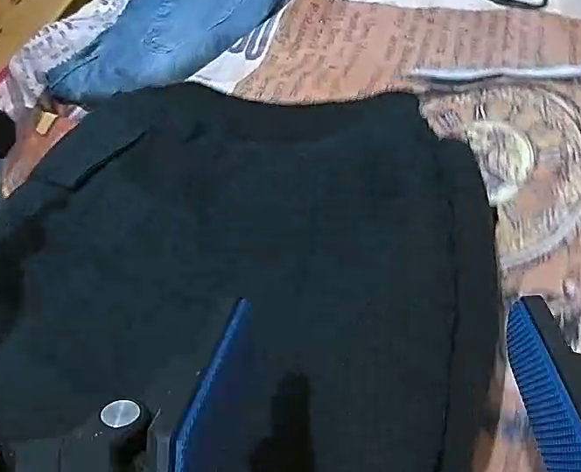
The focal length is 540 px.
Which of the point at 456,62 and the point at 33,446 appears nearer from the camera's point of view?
the point at 33,446

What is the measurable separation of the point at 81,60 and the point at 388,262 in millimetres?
420

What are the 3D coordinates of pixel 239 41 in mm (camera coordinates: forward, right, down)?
(365, -39, -136)

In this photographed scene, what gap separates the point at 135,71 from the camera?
0.456m

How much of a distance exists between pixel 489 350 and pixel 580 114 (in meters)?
0.157

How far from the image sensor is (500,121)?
270mm

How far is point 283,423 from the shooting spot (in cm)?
15.9

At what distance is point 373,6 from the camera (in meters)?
0.358

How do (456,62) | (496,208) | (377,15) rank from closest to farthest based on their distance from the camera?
(496,208) → (456,62) → (377,15)

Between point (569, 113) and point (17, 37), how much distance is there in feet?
2.468

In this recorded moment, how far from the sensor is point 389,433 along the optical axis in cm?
15.0

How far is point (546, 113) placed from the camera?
0.849 feet

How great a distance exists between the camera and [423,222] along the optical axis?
194mm

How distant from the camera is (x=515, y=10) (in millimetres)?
311

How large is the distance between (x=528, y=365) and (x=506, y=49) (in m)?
0.272

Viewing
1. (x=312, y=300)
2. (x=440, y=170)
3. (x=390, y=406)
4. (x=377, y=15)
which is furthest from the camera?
(x=377, y=15)

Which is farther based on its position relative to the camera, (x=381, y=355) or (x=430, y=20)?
(x=430, y=20)

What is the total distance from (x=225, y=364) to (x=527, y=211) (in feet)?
0.589

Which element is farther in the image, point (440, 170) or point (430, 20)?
point (430, 20)

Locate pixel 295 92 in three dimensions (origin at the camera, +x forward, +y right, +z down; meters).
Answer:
(0.320, 0.002, -0.086)

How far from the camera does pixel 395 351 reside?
16.6 centimetres

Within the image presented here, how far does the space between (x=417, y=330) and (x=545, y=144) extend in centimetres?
14.1

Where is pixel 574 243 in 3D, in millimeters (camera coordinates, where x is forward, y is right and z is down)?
(209, 121, 5)
